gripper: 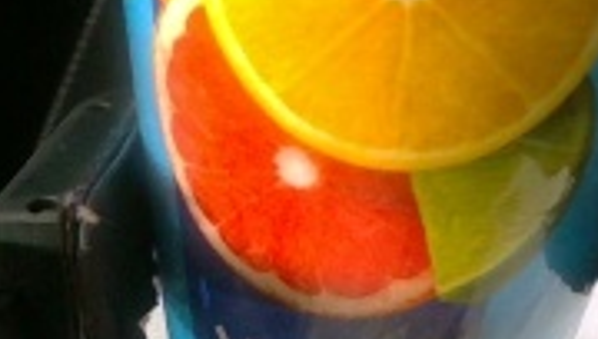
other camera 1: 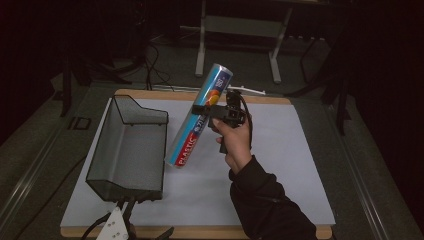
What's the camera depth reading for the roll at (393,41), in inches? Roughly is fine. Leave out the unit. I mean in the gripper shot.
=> 2
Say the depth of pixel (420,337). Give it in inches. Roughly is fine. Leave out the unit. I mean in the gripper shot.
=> 3
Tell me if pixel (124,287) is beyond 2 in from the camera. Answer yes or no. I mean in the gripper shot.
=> Yes
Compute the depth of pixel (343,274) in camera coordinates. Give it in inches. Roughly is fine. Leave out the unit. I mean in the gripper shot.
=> 3
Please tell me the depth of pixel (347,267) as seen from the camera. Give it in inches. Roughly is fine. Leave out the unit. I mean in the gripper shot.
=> 3
